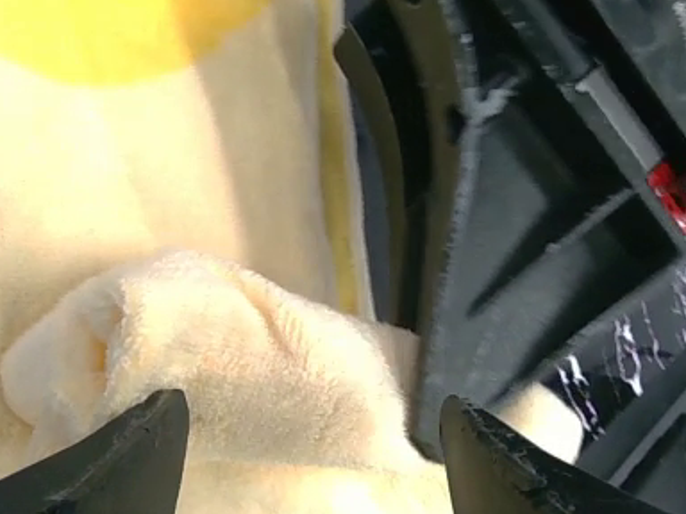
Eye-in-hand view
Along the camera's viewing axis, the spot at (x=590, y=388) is 0.35 m out.
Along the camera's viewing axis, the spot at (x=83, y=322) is 0.15 m out.
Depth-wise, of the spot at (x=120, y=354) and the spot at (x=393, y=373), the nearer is the spot at (x=120, y=354).
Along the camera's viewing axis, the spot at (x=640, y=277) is 0.17 m out.
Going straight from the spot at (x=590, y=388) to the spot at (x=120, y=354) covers 0.27 m.
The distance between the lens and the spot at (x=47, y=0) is 0.17 m.
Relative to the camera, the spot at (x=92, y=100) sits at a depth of 0.18 m.
